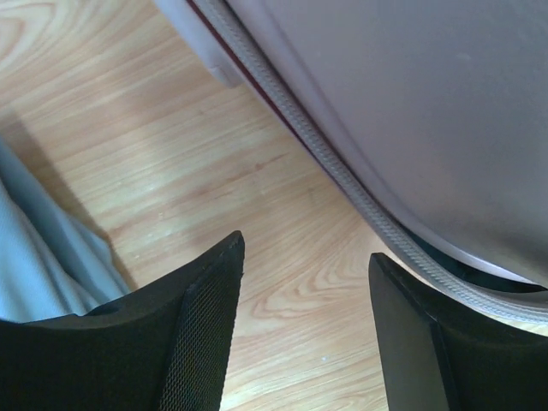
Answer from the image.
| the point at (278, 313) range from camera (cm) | 23.5 |
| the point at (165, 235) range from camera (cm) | 22.8 |
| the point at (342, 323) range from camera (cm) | 23.6 |
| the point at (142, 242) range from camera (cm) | 22.8 |
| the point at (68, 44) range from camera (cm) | 21.5 |
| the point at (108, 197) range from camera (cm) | 22.5 |
